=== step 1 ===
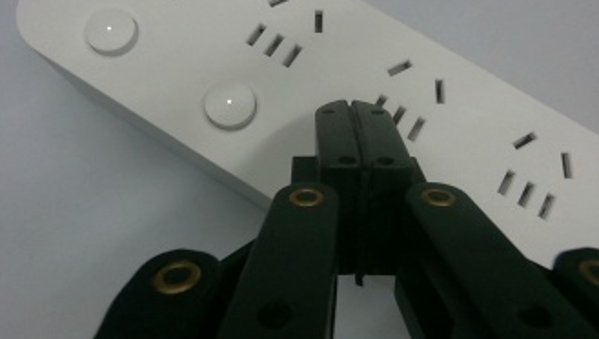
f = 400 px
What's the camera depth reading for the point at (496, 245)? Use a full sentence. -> In this image, the depth of the point at (496, 245) is roughly 0.063 meters.
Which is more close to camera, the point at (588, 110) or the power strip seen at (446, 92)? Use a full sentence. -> Comparing how far the point at (588, 110) and the power strip seen at (446, 92) are from the camera, the nearer is the power strip seen at (446, 92).
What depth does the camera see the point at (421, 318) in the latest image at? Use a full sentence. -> The depth of the point at (421, 318) in the latest image is 0.074 meters.
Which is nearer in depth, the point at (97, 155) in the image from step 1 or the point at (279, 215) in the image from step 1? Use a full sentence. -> Checking the point at (97, 155) in the image from step 1 against the point at (279, 215) in the image from step 1, the one with less depth is the point at (279, 215) in the image from step 1.
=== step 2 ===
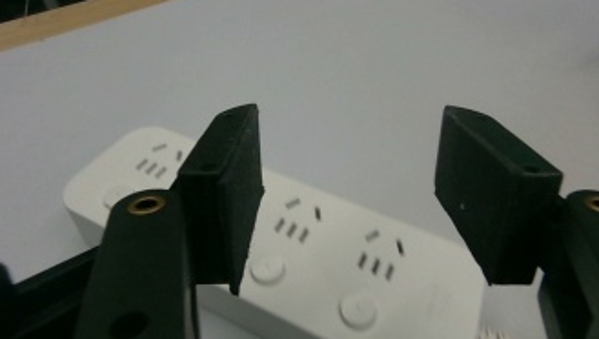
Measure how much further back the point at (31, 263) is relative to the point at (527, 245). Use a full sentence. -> Behind the point at (527, 245), at a greater camera distance, sits the point at (31, 263), by 0.131 meters.
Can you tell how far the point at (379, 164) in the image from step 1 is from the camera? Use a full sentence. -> Along the camera's viewing axis, the point at (379, 164) in the image from step 1 is 0.079 meters out.
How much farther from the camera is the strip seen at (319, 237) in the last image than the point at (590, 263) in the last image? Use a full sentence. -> Relative to the point at (590, 263) in the last image, the strip seen at (319, 237) in the last image is further back by 0.125 meters.
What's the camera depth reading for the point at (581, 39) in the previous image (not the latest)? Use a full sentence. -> The point at (581, 39) in the previous image (not the latest) lies at roughly 0.153 meters from the camera.
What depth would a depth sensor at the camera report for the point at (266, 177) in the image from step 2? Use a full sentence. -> The point at (266, 177) in the image from step 2 has a depth from the camera of 0.211 meters.
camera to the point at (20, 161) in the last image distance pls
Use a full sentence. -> From where the picture was taken, the point at (20, 161) in the last image is about 0.261 meters away.
